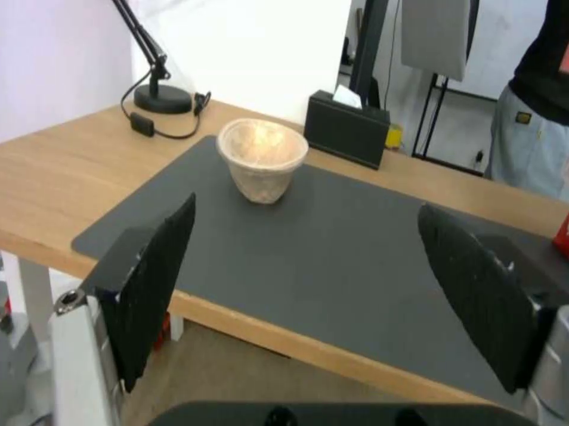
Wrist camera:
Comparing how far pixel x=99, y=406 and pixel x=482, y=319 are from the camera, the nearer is pixel x=99, y=406.
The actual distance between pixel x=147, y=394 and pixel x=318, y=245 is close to 954 mm.
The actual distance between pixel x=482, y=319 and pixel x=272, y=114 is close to 868 mm.
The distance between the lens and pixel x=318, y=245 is 427 mm.
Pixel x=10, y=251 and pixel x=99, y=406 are 419 mm apart.
